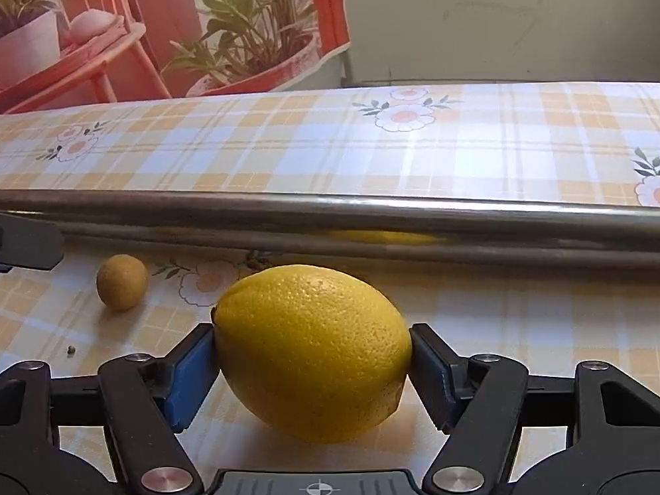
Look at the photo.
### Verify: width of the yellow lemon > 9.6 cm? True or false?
False.

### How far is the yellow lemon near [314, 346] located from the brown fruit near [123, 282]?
roughly 14 cm

